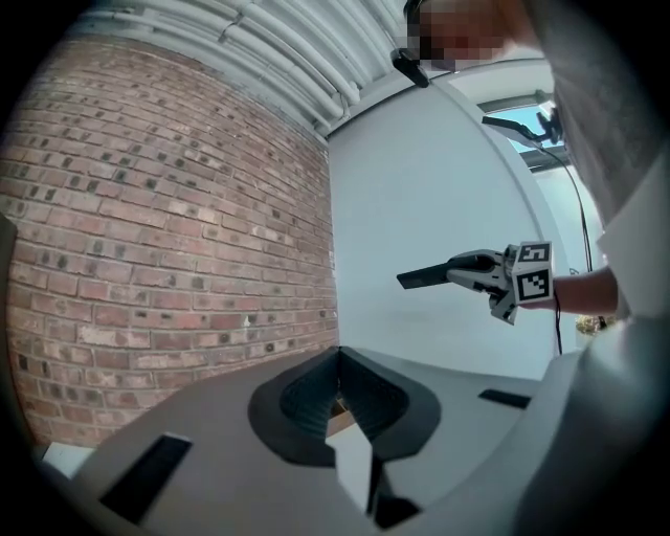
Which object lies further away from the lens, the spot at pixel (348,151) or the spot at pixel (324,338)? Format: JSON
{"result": "spot at pixel (348,151)"}
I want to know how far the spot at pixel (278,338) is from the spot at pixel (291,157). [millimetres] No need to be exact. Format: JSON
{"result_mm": 1028}
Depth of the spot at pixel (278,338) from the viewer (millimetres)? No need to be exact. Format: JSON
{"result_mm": 605}
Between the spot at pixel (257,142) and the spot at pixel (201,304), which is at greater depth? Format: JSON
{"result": "spot at pixel (257,142)"}
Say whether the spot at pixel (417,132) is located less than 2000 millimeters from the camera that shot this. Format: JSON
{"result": true}
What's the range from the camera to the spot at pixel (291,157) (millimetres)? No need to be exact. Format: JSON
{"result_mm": 856}
